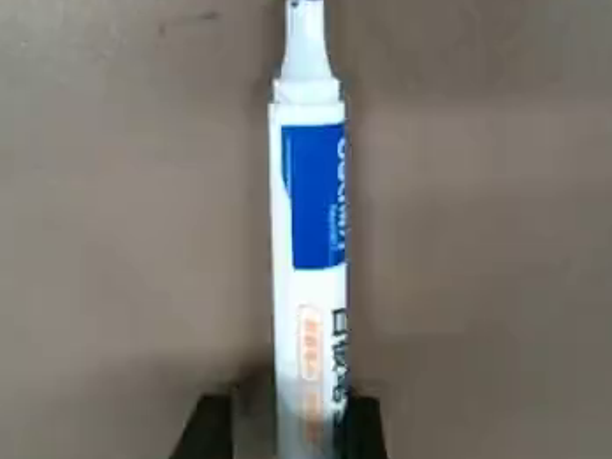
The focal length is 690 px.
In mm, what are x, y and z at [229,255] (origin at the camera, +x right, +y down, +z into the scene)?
(-16, 6, 148)

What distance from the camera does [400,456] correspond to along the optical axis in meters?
0.162

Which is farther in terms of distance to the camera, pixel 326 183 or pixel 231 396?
pixel 231 396

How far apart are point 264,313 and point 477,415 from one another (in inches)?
2.18

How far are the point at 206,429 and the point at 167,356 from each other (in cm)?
2.7

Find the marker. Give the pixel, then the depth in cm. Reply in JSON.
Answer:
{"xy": [310, 310], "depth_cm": 13.5}

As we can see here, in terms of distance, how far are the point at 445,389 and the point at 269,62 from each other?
0.273ft

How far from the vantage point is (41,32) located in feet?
0.444

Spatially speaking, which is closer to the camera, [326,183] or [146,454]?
[326,183]

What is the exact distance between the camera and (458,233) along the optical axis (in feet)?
0.476

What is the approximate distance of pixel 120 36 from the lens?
135 mm

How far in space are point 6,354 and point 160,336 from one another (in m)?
0.036

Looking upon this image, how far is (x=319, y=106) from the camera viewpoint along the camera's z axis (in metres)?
0.126

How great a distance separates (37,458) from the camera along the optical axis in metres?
0.166

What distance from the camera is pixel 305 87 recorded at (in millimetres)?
125

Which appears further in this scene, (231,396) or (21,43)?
(231,396)

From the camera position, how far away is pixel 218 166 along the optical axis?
0.142 m

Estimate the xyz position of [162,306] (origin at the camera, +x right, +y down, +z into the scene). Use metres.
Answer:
(-0.032, 0.017, 0.153)
